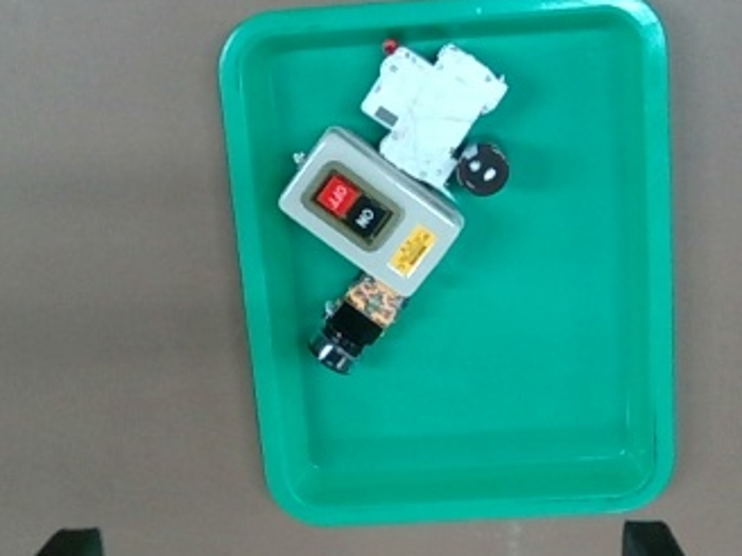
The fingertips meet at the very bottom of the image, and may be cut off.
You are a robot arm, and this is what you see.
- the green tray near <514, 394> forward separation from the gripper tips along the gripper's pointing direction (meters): 0.41
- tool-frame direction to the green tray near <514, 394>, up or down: down
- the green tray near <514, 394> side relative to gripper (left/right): right
